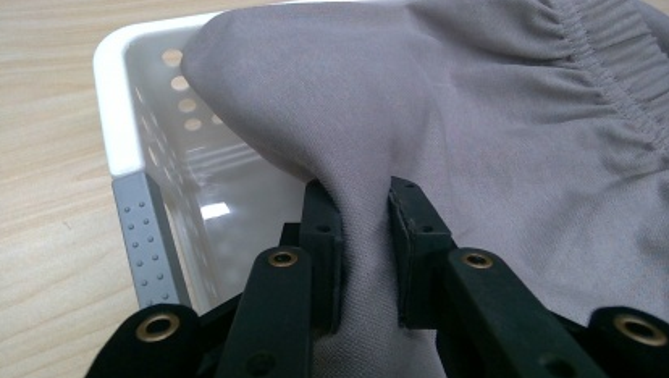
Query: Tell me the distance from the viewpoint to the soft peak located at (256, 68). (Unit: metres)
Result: 0.091
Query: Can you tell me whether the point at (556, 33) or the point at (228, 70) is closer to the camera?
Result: point at (228, 70)
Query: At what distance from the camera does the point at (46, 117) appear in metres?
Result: 0.203
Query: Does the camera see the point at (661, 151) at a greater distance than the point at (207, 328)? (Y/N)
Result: Y
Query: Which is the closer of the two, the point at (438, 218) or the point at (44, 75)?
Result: point at (438, 218)
